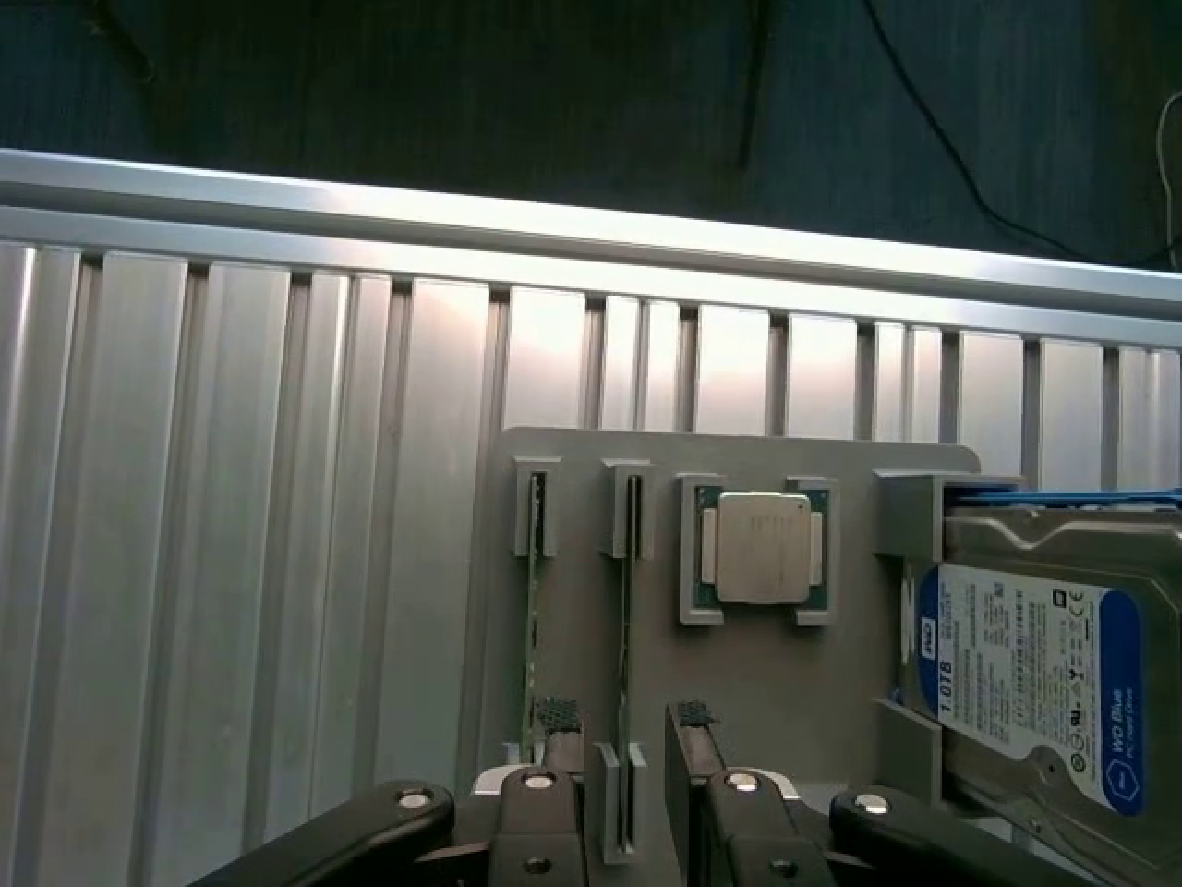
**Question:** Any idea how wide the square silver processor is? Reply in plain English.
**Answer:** To grasp the square silver processor, the gripper must open about 0.037 m.

